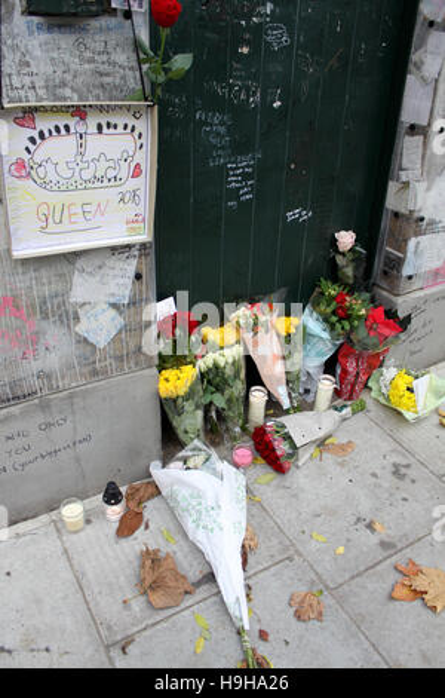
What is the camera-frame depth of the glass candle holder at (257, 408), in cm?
371.9
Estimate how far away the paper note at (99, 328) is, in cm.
281.4
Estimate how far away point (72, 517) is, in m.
2.973
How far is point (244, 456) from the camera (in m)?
3.449
